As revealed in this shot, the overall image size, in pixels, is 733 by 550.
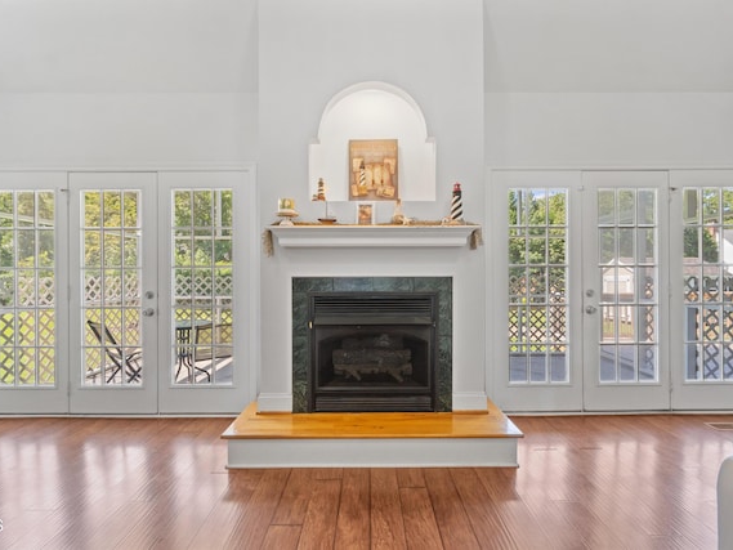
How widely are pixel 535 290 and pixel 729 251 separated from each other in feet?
5.97

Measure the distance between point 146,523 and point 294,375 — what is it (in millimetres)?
1284

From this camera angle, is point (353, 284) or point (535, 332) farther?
point (535, 332)

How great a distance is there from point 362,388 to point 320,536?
1271mm

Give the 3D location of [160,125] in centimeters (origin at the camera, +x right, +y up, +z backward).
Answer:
(-183, 133, -398)

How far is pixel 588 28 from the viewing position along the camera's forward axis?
3.50m

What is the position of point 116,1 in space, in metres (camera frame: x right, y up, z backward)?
(-1.88, 2.05, -3.37)

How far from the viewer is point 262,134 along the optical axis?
3.27 meters

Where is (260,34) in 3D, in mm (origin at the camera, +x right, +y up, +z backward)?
(-778, 1779, -3284)

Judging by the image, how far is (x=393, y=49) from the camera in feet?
10.8

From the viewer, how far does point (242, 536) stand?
2149 millimetres

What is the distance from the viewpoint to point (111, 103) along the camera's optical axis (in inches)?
156

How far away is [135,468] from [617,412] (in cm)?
393

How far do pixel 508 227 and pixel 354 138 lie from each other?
1.60m

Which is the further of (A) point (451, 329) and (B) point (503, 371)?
(B) point (503, 371)

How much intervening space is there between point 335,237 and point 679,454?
286cm

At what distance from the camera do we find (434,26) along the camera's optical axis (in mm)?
3273

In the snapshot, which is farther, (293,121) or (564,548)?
(293,121)

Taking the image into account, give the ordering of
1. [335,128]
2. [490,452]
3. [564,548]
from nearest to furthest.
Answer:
[564,548]
[490,452]
[335,128]

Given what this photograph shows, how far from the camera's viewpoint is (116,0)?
3.36m

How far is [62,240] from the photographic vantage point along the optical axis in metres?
4.04

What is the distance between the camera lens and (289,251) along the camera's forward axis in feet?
10.8

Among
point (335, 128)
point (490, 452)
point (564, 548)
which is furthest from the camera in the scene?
point (335, 128)
